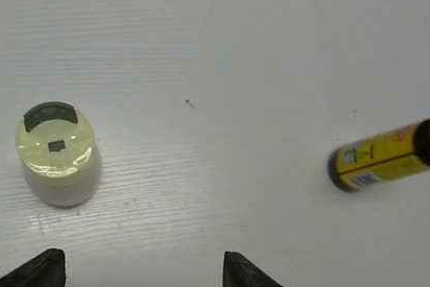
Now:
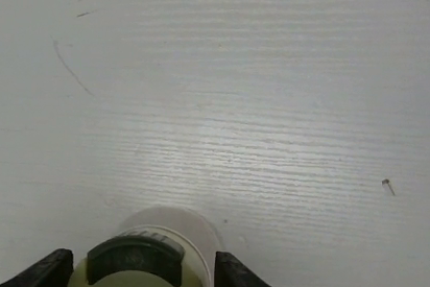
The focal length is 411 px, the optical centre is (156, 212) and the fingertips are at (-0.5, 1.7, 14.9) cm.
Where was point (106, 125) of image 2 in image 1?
[7, 87]
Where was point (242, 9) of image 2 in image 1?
[84, 9]
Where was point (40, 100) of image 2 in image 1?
out of view
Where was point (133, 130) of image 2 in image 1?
[28, 87]
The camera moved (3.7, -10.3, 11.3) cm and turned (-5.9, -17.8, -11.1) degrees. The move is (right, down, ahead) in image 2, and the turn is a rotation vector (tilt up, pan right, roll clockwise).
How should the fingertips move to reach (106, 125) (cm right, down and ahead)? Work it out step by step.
Same point in image 1: (7, 87)
Lens distortion: small
Without the rotation = (7, 87) rotated by (5.9, 17.8, 11.1) degrees = (167, 33)
Disparity in y = 33 - 125 = -92 px
Pixels from centre = 33 - 212 = -179 px
Depth = (focal length * move down - pixels from centre * move ahead) / disparity = (411 * (-10.3) - (-179) * 11.3) / (-92) = (-4233.3 - (-2022.7)) / (-92) = -2210.6 / (-92) = 24.0 cm
Right of the camera = (x - centre x) * depth / focal length = (106 - 156) * 24.0 / 411 = -2.9 cm
Down from the camera = (y - centre y) * depth / focal length = (125 - 212) * 24.0 / 411 = -5.1 cm
From the fingertips = (right, down, depth) - fingertips = (-2.9, -5.1, 24.0) - (-0.5, 1.7, 14.9) = (-2.4, -6.8, 9.1) cm
If I closed now, would that point be between the fingertips? no
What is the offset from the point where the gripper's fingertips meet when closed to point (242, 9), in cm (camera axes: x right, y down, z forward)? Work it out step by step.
Same point in image 1: (84, 9)
Lens distortion: small
Without the rotation = (84, 9) rotated by (5.9, 17.8, 11.1) degrees = (259, -47)
Disparity in y = -47 - 9 = -56 px
Pixels from centre = -47 - 212 = -259 px
Depth = (focal length * move down - pixels from centre * move ahead) / disparity = (411 * (-10.3) - (-259) * 11.3) / (-56) = (-4233.3 - (-2926.7)) / (-56) = -1306.6 / (-56) = 23.3 cm
Right of the camera = (x - centre x) * depth / focal length = (242 - 156) * 23.3 / 411 = 4.9 cm
Down from the camera = (y - centre y) * depth / focal length = (9 - 212) * 23.3 / 411 = -11.5 cm
From the fingertips = (right, down, depth) - fingertips = (4.9, -11.5, 23.3) - (-0.5, 1.7, 14.9) = (5.4, -13.2, 8.4) cm
If I closed now, would that point be between the fingertips? no
